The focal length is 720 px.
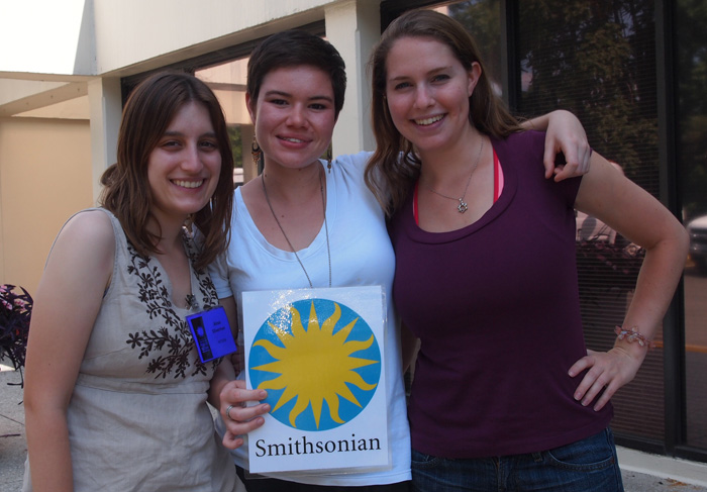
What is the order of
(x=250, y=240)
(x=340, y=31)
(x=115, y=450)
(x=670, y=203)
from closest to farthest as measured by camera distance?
(x=115, y=450) < (x=250, y=240) < (x=670, y=203) < (x=340, y=31)

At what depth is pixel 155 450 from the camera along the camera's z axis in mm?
1720

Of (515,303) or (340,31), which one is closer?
(515,303)

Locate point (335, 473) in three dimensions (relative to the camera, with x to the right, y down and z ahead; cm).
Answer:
(-5, 60, 189)

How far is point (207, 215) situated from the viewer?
2029mm

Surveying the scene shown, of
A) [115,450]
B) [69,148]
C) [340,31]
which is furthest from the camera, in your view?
[69,148]

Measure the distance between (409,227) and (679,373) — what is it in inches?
102

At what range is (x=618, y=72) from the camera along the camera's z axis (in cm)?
396

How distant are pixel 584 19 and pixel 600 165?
2495 mm

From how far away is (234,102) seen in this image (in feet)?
20.1

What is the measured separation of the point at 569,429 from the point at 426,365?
39 cm

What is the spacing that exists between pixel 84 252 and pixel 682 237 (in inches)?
62.4

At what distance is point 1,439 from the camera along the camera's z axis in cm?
516

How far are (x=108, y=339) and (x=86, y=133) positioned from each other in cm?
1096

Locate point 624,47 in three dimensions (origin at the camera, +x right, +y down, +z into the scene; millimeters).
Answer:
(1483, -1083, 3920)

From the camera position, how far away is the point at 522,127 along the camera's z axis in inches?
81.0

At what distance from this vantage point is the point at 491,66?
4.51 meters

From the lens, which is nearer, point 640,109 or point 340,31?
point 640,109

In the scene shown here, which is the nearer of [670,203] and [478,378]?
[478,378]

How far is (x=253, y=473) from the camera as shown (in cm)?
195

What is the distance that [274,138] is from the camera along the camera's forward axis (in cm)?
202

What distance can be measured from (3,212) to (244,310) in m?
10.7

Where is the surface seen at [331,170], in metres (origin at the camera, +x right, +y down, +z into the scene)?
(-0.07, -0.23, 2.22)
